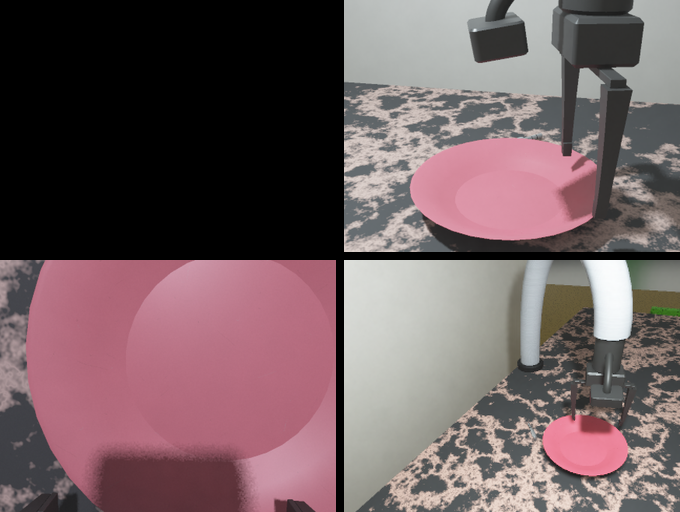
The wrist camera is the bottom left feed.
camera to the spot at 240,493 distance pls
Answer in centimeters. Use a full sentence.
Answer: The spot at 240,493 lies at roughly 14.3 centimeters from the camera.
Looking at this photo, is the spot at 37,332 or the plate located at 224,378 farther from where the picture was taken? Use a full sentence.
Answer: Seen from the camera, of the spot at 37,332 and the plate located at 224,378 the further one is the plate located at 224,378.
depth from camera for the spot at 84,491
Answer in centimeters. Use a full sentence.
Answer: The distance from the camera to the spot at 84,491 is 13.0 centimeters.
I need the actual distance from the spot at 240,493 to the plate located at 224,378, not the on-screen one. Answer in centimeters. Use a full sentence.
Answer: The spot at 240,493 and the plate located at 224,378 sit about 5.8 centimeters from each other.
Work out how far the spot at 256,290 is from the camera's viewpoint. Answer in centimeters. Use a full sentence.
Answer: Relative to the camera, the spot at 256,290 sits at a depth of 13.3 centimeters.
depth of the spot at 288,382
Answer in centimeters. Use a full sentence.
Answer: Looking through the camera, the spot at 288,382 is about 14.0 centimeters away.
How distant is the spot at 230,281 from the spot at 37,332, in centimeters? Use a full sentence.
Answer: The 3D distance between the spot at 37,332 and the spot at 230,281 comes to 8.8 centimeters.
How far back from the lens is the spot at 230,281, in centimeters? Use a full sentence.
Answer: The distance from the camera to the spot at 230,281 is 13.3 centimeters.
